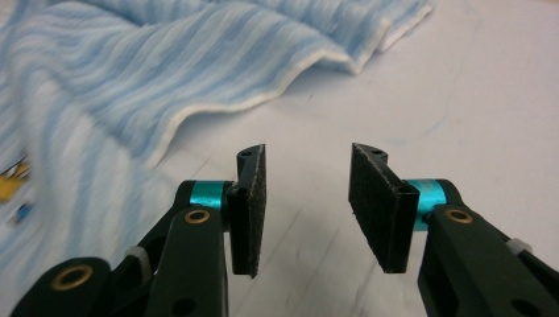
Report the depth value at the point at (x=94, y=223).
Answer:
13.6 cm
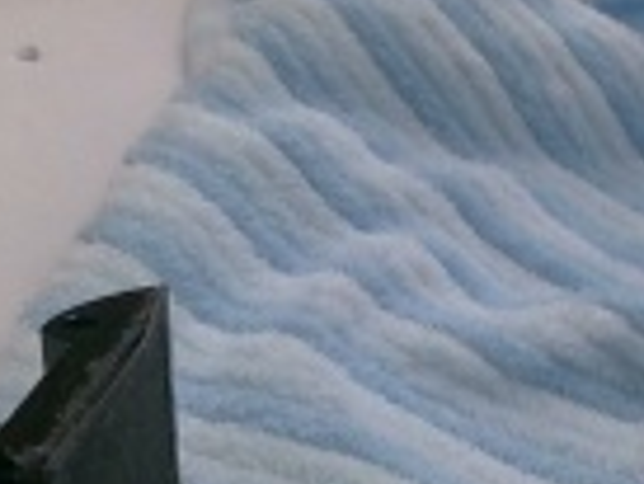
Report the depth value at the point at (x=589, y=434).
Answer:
16.7 cm
